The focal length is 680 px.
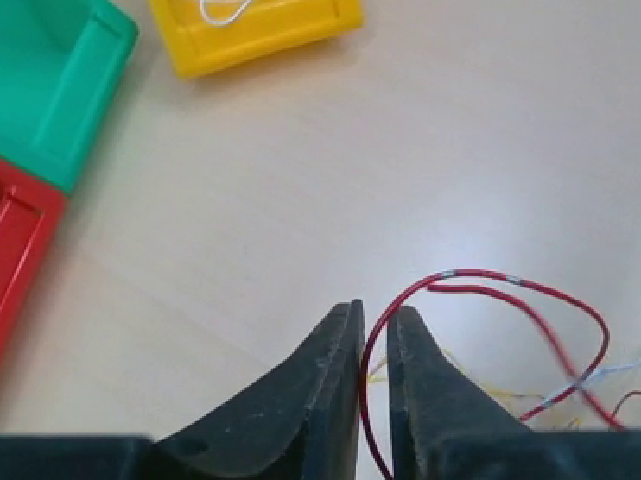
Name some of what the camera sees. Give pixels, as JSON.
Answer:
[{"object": "red cable", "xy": [501, 277]}]

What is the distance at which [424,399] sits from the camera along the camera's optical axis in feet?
0.293

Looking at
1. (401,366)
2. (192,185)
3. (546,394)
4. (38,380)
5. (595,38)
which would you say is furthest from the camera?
(595,38)

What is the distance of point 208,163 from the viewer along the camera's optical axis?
0.417 meters

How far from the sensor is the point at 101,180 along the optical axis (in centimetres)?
41.8

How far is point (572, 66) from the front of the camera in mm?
430

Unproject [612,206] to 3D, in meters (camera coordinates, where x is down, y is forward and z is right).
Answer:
(-0.020, 0.385, 0.174)

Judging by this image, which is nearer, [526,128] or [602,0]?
[526,128]

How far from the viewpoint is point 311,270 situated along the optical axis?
382 millimetres

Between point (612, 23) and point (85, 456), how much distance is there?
0.484 metres

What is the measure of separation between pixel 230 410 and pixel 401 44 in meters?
0.393

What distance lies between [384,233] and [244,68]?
0.149m

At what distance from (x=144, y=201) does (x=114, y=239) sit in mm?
28

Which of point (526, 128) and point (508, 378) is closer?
point (508, 378)

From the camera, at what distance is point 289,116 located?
16.83 inches

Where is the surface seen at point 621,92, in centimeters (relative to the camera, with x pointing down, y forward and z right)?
(-9.6, 41.9, 19.5)

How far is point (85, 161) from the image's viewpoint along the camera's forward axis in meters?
0.424

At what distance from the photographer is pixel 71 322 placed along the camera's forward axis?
1.247 ft
